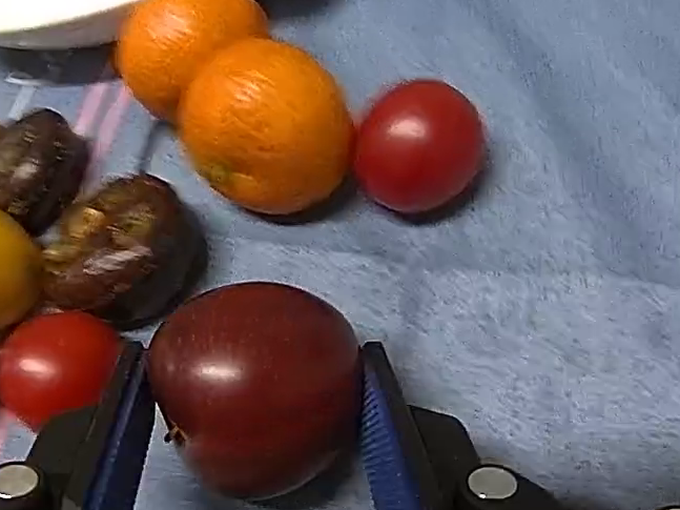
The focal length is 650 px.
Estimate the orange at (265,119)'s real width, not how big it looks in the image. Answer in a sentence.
The width of the orange at (265,119) is 1.7 inches.
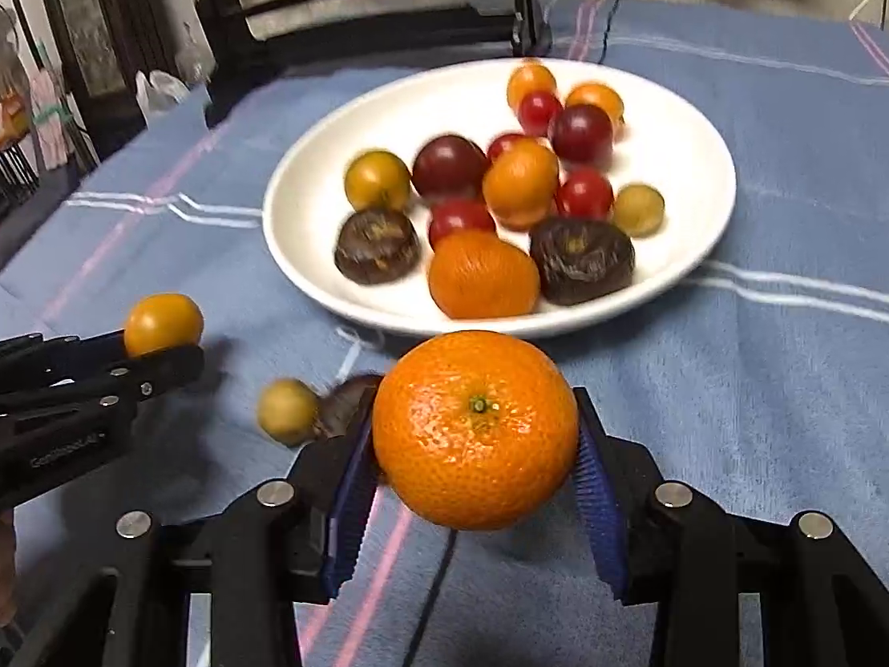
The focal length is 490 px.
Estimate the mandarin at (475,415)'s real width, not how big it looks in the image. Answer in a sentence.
The width of the mandarin at (475,415) is 1.7 inches.
